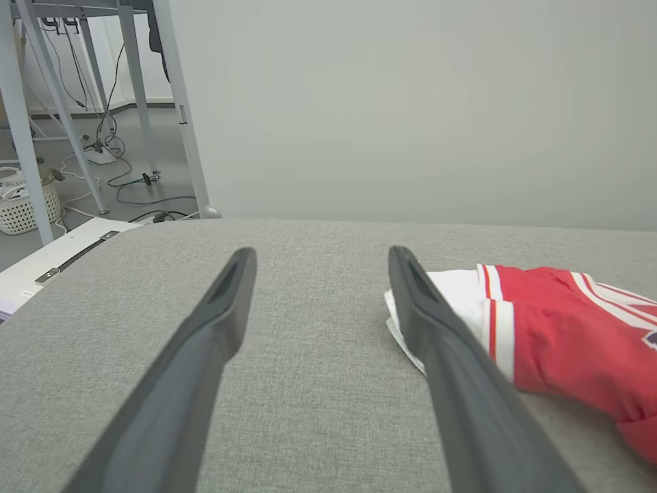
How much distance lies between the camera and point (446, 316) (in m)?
0.078

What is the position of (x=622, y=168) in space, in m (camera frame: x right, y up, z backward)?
(0.484, 0.128, -0.558)

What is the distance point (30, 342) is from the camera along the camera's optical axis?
259 mm

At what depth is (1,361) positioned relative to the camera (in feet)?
0.800

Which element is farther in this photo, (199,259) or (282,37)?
(282,37)

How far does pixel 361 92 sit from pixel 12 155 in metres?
2.217

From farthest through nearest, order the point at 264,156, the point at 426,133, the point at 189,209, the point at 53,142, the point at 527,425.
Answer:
the point at 53,142 > the point at 189,209 > the point at 264,156 > the point at 426,133 > the point at 527,425

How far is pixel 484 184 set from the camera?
0.600m

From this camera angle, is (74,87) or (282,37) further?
(74,87)

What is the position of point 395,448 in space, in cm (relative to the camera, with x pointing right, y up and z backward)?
(3.7, -11.3, -19.0)

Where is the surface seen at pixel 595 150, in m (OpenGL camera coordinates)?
(0.431, 0.155, -0.547)

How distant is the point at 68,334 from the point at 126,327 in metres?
0.050

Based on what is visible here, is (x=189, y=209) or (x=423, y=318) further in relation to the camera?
(x=189, y=209)

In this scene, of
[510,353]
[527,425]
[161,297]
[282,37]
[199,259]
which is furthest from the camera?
[282,37]

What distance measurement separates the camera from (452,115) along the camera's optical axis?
0.541m

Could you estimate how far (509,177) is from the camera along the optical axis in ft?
1.928

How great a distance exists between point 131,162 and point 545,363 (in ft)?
6.337

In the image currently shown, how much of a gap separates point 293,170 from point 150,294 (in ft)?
1.288

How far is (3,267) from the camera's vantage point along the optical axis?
3.017 ft

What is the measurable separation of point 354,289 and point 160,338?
16.4cm

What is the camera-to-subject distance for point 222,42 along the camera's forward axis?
51.7cm

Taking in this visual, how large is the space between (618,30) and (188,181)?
56.76 inches

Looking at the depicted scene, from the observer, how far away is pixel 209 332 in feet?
0.232
